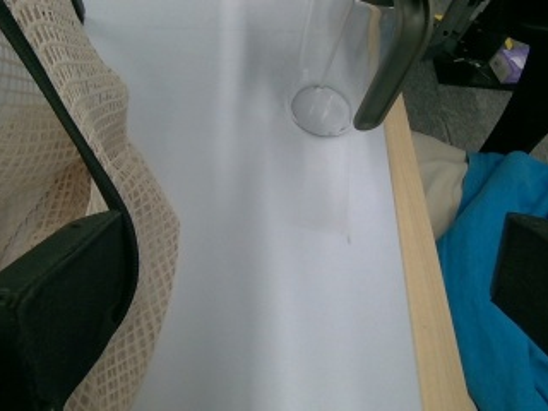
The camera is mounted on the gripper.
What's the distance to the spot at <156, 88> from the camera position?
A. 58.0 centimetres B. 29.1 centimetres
B

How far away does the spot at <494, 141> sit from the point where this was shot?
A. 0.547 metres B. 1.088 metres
A

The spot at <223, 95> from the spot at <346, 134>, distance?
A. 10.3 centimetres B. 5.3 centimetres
A

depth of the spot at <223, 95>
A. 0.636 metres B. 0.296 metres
B

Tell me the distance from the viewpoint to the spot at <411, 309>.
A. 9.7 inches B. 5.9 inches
A

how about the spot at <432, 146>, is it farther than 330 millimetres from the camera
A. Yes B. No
A

